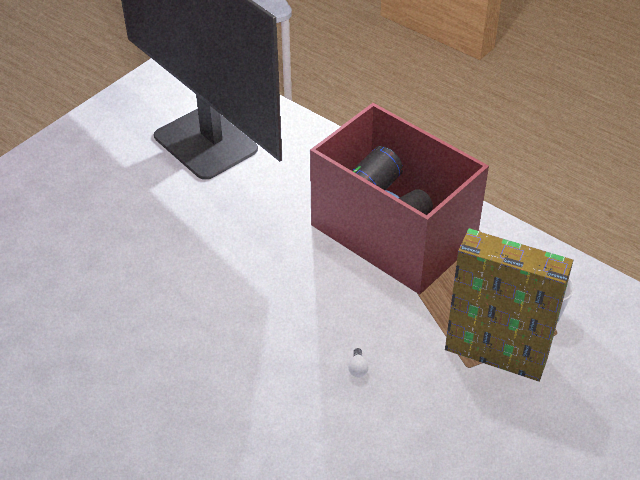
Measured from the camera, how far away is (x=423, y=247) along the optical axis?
195.6 centimetres

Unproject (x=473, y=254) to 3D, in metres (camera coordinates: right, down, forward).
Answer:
(0.266, 0.025, 1.745)

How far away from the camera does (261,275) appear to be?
6.887ft

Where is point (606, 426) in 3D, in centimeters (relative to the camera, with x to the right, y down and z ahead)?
(52.4, 34.1, 184.2)

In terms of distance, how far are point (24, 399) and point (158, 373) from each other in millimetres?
252

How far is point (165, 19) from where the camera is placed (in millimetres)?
2220

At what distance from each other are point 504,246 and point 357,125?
0.504m

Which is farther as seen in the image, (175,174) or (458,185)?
(175,174)

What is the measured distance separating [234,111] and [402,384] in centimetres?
70.3

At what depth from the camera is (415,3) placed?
158.81 inches

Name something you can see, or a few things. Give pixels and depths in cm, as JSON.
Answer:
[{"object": "bulb", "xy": [358, 364], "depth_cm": 189.5}]

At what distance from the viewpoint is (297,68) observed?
13.002ft

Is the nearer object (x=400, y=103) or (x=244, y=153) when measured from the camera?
(x=244, y=153)

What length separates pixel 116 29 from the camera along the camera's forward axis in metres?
4.151

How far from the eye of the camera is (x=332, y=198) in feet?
6.820

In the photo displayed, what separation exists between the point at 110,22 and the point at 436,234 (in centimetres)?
263.3

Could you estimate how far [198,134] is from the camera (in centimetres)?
239.3
